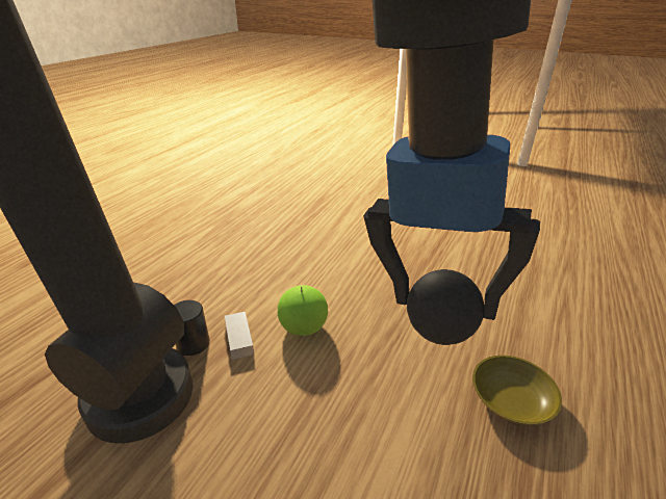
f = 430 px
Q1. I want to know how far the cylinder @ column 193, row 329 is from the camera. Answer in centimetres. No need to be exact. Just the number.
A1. 60

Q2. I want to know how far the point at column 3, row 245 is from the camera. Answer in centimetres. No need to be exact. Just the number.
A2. 87

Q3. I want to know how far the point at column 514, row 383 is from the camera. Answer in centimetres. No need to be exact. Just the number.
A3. 57

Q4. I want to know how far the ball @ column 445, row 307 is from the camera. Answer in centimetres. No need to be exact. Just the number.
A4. 30

